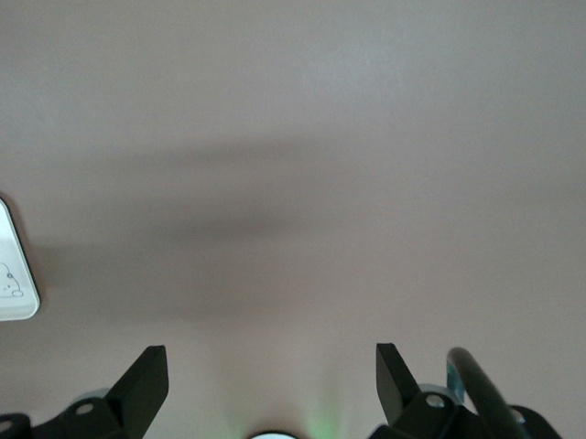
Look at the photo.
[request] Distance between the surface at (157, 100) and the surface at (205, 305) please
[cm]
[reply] around 32.2 centimetres
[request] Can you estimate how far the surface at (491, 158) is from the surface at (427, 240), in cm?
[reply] around 14.7 centimetres
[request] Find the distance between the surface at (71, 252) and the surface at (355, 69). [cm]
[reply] around 50.9 centimetres
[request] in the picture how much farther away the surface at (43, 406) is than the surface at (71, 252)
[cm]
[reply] around 10.4 centimetres
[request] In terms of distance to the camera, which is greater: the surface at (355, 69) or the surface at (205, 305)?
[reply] the surface at (205, 305)
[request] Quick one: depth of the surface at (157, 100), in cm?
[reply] around 48.2 centimetres
